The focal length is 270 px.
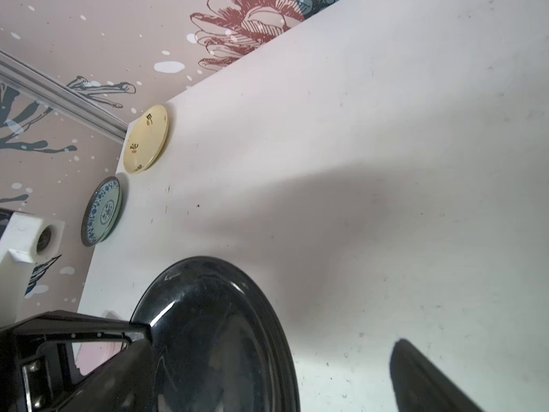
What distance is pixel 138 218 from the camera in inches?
19.98

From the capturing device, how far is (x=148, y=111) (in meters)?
0.59

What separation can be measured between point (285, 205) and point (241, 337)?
0.18m

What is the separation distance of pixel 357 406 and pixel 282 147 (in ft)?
0.88

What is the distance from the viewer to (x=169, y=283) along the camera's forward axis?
19.6cm

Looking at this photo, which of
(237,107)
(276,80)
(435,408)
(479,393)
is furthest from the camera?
(237,107)

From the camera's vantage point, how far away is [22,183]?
0.55m

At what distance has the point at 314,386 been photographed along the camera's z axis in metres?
0.25

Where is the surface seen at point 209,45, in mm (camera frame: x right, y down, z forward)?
(-118, -274, 479)

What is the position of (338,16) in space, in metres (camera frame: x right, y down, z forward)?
(0.089, -0.247, 0.366)

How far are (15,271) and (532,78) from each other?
16.75 inches

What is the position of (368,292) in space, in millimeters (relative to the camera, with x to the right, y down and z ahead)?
(85, 73, 245)

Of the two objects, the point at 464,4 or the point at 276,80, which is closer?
the point at 464,4

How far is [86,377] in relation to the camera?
0.20 m

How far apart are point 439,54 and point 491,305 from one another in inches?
8.87

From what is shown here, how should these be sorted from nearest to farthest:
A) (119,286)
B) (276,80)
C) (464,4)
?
(464,4)
(276,80)
(119,286)

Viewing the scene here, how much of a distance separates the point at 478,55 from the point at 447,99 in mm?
47

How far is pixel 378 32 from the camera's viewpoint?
0.32 meters

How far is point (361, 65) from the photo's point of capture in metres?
0.32

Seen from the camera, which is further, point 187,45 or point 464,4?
point 187,45

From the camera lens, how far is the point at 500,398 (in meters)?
0.18

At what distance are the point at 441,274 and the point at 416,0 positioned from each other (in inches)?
11.31

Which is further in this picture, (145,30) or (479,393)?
(145,30)
